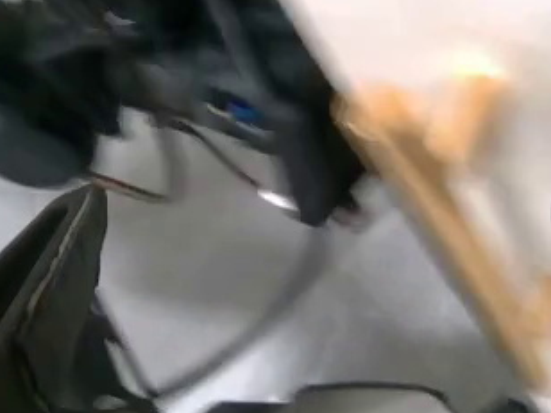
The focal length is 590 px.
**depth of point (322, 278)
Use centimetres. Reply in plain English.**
Seen from the camera, point (322, 278) lies at a depth of 94.9 centimetres.

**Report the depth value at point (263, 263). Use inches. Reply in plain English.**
The camera sees point (263, 263) at a depth of 34.6 inches.

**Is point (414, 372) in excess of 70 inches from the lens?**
no

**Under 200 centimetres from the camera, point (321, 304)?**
yes

